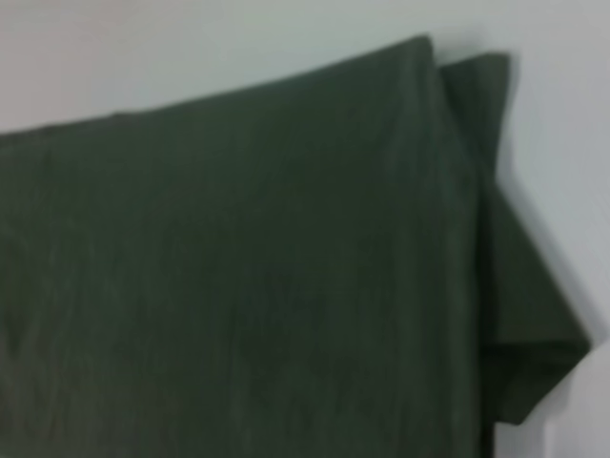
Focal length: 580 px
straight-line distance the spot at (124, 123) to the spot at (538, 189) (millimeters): 275
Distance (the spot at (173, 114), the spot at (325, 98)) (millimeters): 112
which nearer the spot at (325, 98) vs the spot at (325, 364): spot at (325, 364)
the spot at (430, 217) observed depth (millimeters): 274
